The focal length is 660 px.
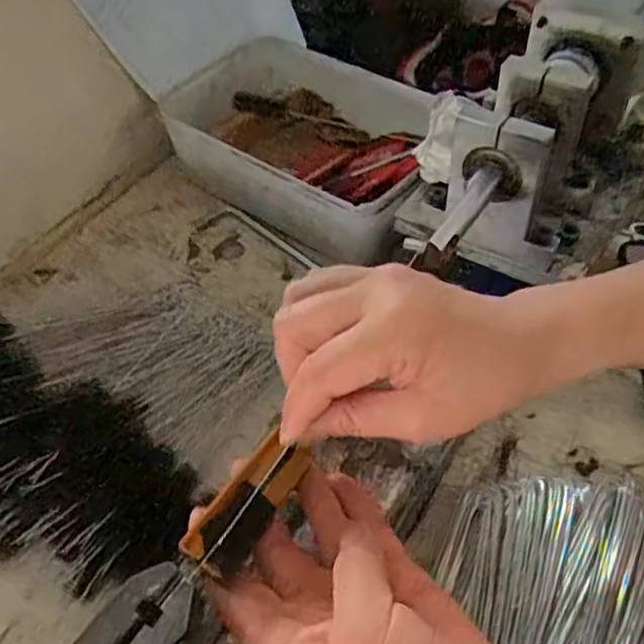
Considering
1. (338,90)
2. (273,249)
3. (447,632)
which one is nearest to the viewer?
(447,632)

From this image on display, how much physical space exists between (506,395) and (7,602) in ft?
1.128

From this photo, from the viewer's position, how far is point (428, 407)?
0.275 meters

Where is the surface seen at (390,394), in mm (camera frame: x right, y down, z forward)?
(29, 31, 283)

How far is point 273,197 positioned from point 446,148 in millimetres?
165

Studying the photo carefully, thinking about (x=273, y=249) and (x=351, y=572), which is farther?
(x=273, y=249)

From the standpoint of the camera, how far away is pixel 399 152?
0.618 meters

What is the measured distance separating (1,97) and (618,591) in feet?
2.159

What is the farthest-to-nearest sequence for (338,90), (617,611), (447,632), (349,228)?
(338,90)
(349,228)
(617,611)
(447,632)

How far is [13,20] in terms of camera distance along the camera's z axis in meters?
0.581

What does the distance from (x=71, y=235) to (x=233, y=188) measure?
0.165 m

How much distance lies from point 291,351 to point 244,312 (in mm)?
284

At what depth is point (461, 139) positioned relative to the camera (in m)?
0.437

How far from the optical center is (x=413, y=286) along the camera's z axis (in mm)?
271

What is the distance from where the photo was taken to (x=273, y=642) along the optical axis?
258 mm

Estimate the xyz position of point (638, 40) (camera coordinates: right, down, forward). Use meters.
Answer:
(0.228, -0.203, 0.482)

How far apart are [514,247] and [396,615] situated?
0.991ft

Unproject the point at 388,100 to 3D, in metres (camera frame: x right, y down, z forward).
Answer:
(0.064, -0.211, 0.640)

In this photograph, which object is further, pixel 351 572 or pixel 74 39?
pixel 74 39

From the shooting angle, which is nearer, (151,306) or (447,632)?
(447,632)

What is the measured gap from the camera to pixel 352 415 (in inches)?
11.44

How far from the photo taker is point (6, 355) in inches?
19.26

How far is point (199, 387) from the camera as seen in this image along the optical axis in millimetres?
499
